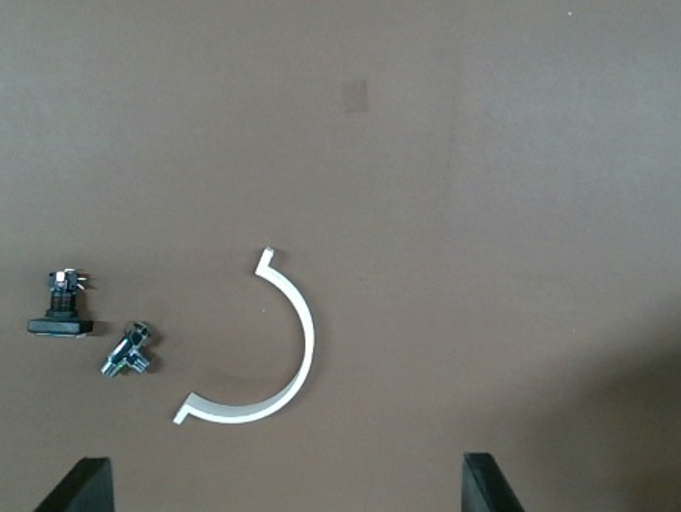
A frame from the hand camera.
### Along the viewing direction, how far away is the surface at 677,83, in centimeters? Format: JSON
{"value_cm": 56}

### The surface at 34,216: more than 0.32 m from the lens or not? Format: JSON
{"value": true}

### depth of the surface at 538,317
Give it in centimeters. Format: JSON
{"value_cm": 59}

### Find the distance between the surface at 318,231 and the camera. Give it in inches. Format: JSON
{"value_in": 23}

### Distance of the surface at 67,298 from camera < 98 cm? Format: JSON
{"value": true}

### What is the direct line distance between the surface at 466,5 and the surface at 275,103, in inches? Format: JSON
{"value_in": 8}

